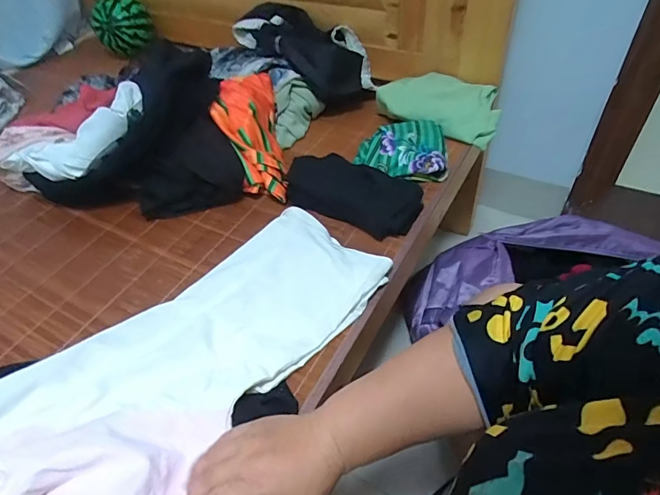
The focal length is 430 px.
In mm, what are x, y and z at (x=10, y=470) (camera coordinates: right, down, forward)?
(-278, 195, 384)

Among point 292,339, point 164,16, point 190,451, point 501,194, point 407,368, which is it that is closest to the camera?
point 407,368

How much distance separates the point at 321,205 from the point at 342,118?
0.280 meters

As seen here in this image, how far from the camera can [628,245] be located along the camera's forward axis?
803 millimetres

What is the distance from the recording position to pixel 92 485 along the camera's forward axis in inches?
14.77

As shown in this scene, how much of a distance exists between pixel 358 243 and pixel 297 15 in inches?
24.10

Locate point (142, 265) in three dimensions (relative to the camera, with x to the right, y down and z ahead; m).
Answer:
(-0.274, 0.025, 0.635)

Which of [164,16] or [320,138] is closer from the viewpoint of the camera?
[320,138]

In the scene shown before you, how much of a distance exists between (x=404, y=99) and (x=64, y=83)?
0.916 m

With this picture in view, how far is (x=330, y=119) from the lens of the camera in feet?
2.859

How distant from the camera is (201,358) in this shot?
49.1 cm

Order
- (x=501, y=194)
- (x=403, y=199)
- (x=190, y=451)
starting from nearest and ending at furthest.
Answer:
(x=190, y=451) → (x=403, y=199) → (x=501, y=194)

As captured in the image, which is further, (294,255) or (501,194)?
(501,194)

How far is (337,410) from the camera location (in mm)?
377

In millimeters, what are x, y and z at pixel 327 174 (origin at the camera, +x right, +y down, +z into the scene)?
(-3, -113, 660)

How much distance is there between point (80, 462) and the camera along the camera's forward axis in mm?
380

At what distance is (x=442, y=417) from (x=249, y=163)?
0.495 metres

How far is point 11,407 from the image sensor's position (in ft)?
1.411

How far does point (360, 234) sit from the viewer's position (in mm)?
634

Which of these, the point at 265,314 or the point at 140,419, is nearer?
the point at 140,419

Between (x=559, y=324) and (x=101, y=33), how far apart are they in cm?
133.6

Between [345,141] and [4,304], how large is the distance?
24.06 inches

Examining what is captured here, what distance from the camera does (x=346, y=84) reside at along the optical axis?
0.843m
